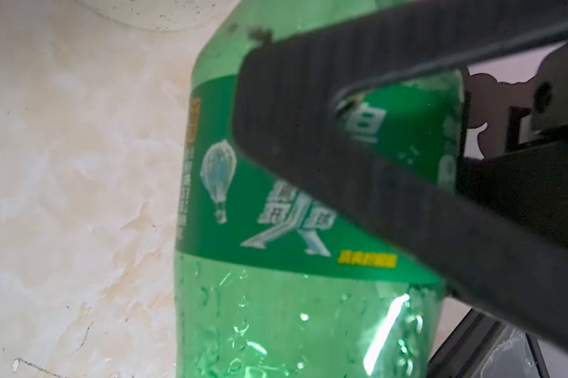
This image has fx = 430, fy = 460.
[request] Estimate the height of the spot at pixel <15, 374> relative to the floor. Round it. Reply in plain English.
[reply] The spot at pixel <15, 374> is 0 cm above the floor.
